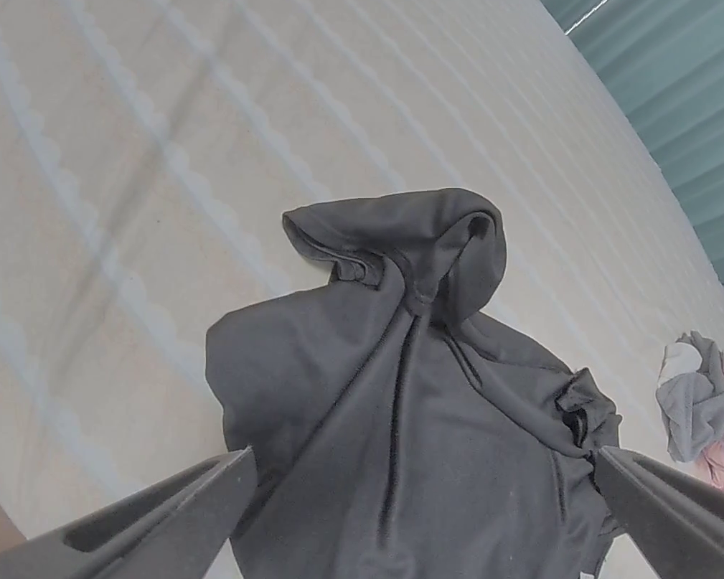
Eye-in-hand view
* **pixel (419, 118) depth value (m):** 0.382
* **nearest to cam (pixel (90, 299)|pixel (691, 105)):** pixel (90, 299)
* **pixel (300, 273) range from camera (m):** 0.266
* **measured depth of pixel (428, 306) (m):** 0.254
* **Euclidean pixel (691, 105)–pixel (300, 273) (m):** 1.565
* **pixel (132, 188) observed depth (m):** 0.226
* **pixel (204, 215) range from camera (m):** 0.246
